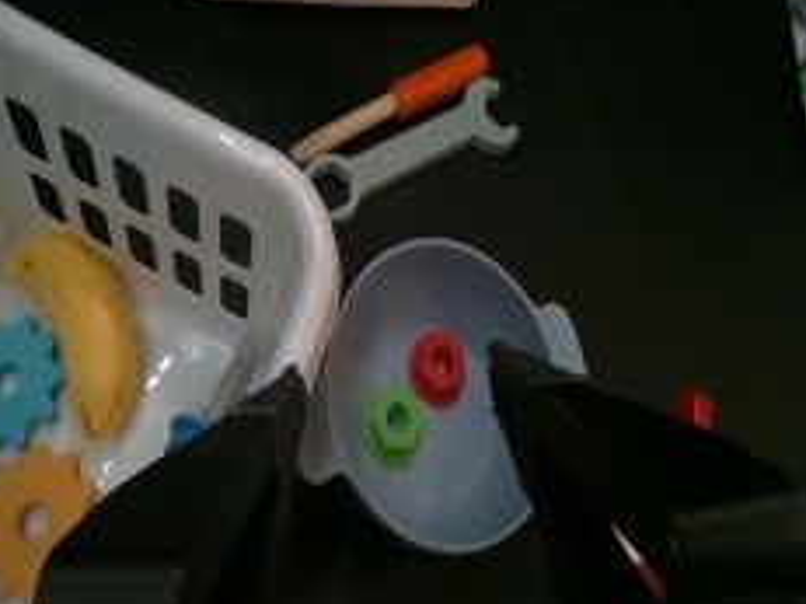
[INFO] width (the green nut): 2.6 cm
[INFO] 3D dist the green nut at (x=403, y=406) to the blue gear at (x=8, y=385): 19.0 cm
